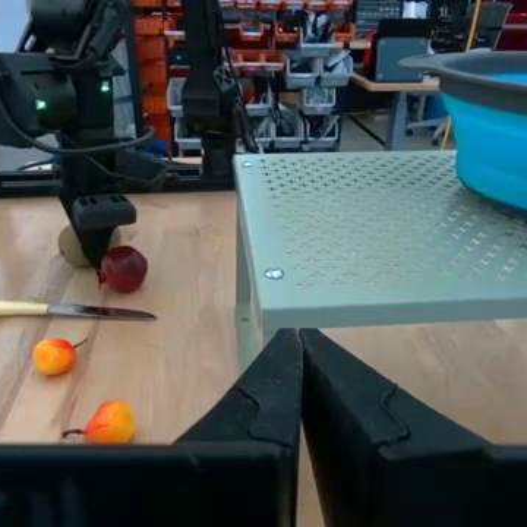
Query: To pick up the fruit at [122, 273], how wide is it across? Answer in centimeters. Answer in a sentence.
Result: I'd estimate 4.6 centimetres.
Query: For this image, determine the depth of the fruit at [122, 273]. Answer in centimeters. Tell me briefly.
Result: Somewhere near 48.0 centimetres.
